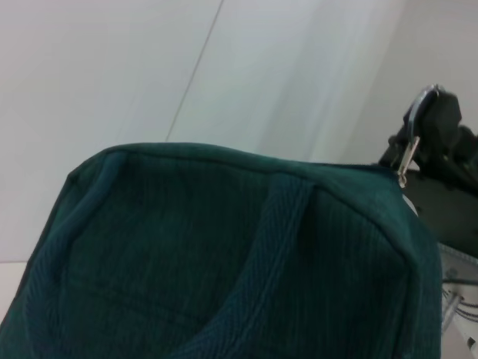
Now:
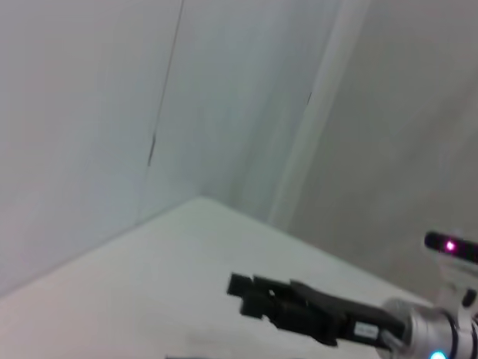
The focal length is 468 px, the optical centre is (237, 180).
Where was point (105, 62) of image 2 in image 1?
[138, 61]
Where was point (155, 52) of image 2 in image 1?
[178, 75]
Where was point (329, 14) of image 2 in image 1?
[318, 121]
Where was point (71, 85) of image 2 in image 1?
[109, 66]
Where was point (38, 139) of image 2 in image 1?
[71, 101]
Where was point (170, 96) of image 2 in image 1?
[182, 123]
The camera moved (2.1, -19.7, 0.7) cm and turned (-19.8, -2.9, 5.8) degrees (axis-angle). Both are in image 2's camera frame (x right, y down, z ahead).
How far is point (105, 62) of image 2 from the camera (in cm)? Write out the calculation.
Match in image 1: (138, 61)
Lens distortion: small
With the camera's turn undone = (138, 61) rotated by (19.8, 2.9, -5.8) degrees = (126, -121)
Disparity in y = -121 - 62 = -183 px
Pixels from centre = -121 - 180 = -301 px
Depth = (focal length * move down - pixels from centre * move ahead) / disparity = (468 * (-19.7) - (-301) * 0.7) / (-183) = (-9219.6 - (-210.7)) / (-183) = -9008.9 / (-183) = 49.2 cm
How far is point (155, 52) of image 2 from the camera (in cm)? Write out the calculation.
Match in image 1: (178, 75)
Lens distortion: small
With the camera's turn undone = (178, 75) rotated by (19.8, 2.9, -5.8) degrees = (174, -109)
Disparity in y = -109 - 52 = -161 px
Pixels from centre = -109 - 180 = -289 px
Depth = (focal length * move down - pixels from centre * move ahead) / disparity = (468 * (-19.7) - (-289) * 0.7) / (-161) = (-9219.6 - (-202.3)) / (-161) = -9017.3 / (-161) = 56.0 cm
